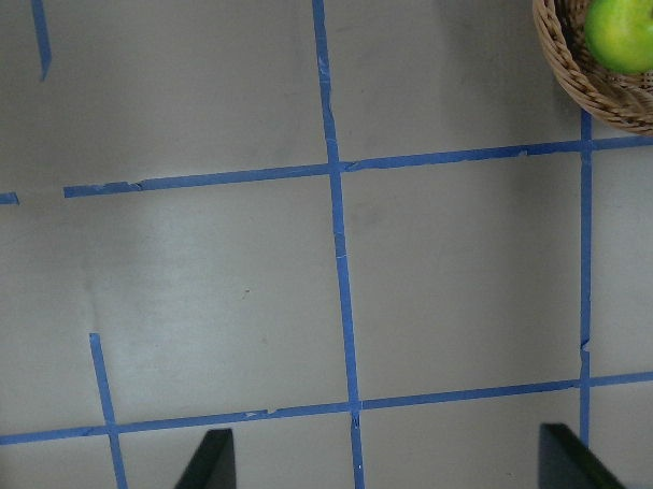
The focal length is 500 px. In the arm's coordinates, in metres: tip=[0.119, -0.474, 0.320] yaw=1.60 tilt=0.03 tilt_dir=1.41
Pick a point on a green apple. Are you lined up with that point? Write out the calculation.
Green apple: at (635, 37)
Spot straight below the gripper: (349, 279)
Error right in the image ~ 0.216 m
Error up in the image ~ 0.193 m
Image right, in the arm's axes = (cos(yaw), sin(yaw)) = (cos(1.60), sin(1.60)) = (-0.029, 1.000)
Image up, in the arm's axes = (-sin(yaw), cos(yaw)) = (-1.000, -0.029)
Move = error right * image right + error up * image up = 0.216 * (-0.029, 1.000) + 0.193 * (-1.000, -0.029) = (-0.199, 0.210) m
Goal = tip + move = (0.119, -0.474) + (-0.199, 0.210) = (-0.080, -0.264) m
Distance to move = sqrt((-0.199)**2 + 0.210**2) = 0.289 m
Lined up (within 0.02 m)? 0.289 >= 0.02, so no
